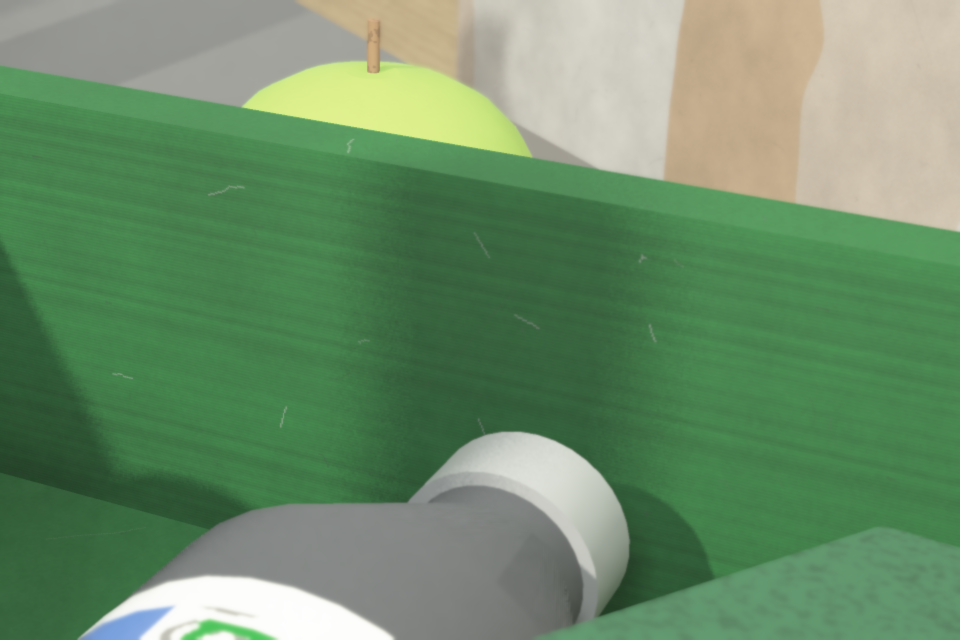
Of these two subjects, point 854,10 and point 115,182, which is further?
point 854,10

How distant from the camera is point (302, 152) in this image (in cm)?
26.6

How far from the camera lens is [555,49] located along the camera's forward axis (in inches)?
32.71

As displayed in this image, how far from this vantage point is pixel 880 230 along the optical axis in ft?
0.798

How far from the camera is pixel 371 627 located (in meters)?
0.173

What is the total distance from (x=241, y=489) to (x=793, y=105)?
0.435 metres

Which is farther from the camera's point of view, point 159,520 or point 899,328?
point 159,520

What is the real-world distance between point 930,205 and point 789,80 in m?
0.088

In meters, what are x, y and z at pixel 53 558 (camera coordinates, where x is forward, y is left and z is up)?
(0.291, 0.071, -0.040)

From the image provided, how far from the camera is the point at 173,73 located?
57.1 centimetres

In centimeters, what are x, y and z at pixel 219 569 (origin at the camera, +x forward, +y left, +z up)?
(18.2, 2.7, -2.6)

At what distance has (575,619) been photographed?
0.232 m

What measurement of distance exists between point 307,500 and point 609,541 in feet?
0.236

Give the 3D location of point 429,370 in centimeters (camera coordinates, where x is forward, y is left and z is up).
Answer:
(27.1, 0.8, -0.8)

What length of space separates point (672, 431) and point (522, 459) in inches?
1.28

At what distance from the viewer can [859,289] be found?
23.8 centimetres

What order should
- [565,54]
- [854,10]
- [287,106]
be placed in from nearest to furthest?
[287,106] < [854,10] < [565,54]

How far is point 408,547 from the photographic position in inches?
7.33

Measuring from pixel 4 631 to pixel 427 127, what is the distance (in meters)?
0.118

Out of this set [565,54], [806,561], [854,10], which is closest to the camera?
[806,561]

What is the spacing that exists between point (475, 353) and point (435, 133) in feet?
0.226

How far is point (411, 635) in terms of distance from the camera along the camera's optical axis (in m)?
0.175
